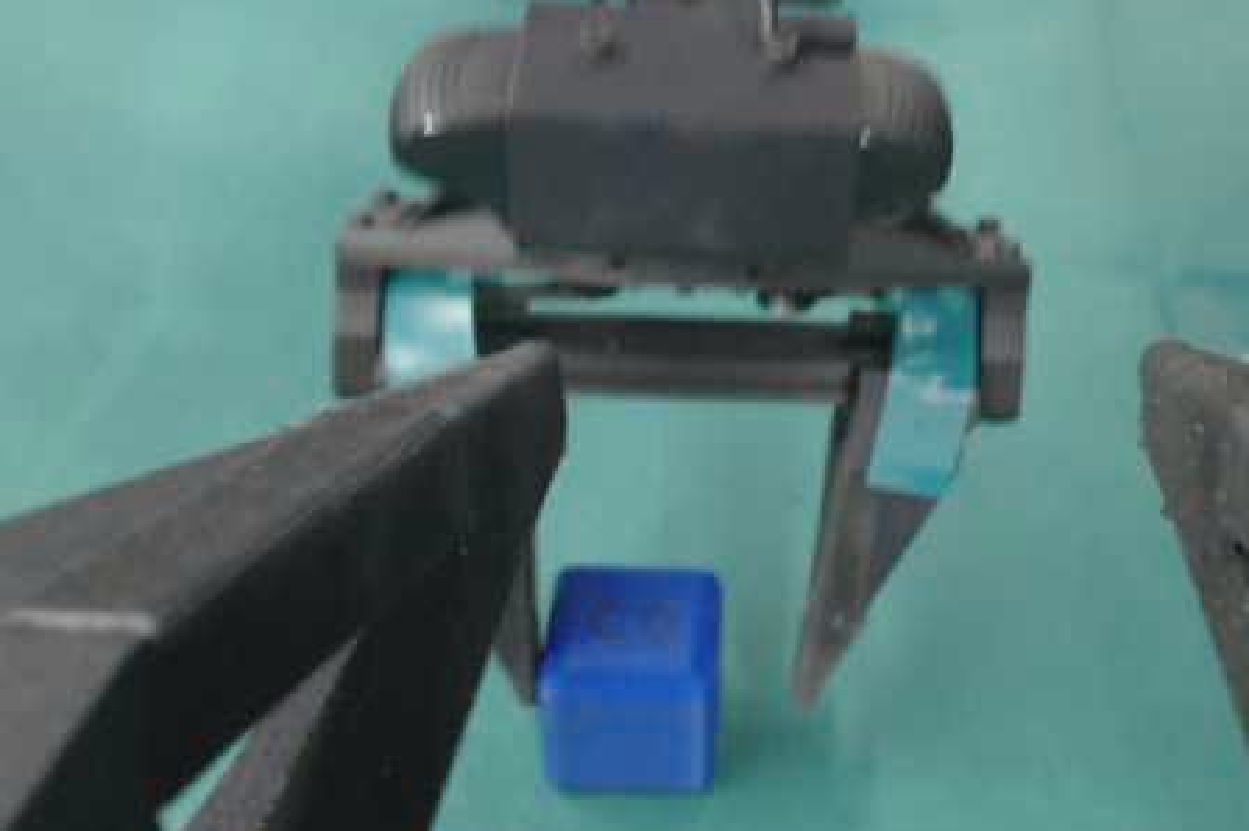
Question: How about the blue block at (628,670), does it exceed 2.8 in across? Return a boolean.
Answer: False

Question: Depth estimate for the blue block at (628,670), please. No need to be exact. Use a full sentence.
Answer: From where the picture was taken, the blue block at (628,670) is about 39 cm away.

